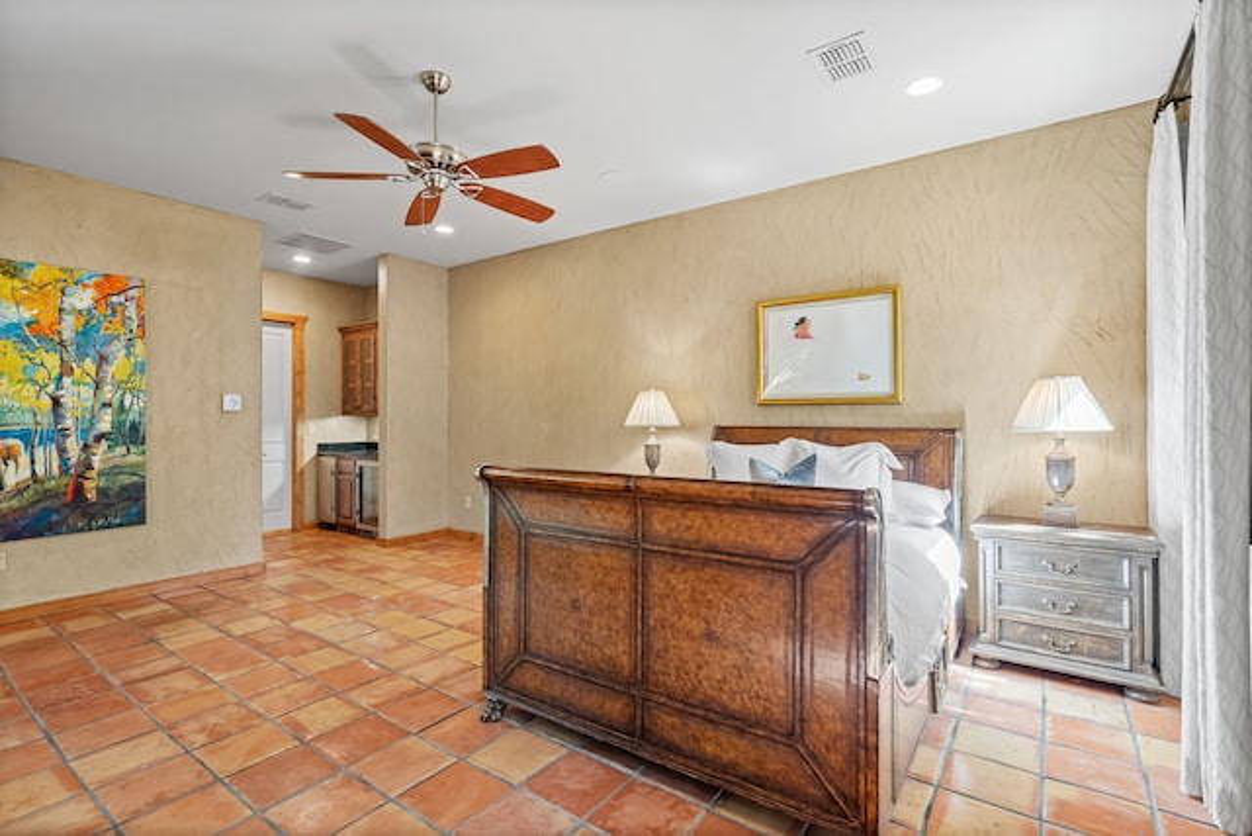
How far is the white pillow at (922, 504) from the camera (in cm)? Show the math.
Edges: (892, 503), (952, 503)
Actual span ≈ 31.3 cm
Span in the image = 952 - 892 = 60 px
Focal length ≈ 600 px
Distance = focal length * actual span / span in the image = 600 * 31.3 / 60 = 313.0 cm
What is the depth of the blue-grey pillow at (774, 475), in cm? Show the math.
Edges: (749, 473), (816, 469)
Actual span ≈ 36.3 cm
Span in the image = sqrt((816 - 749)^2 + (473 - 469)^2) = 67 px
Distance = focal length * actual span / span in the image = 600 * 36.3 / 67 = 325.1 cm
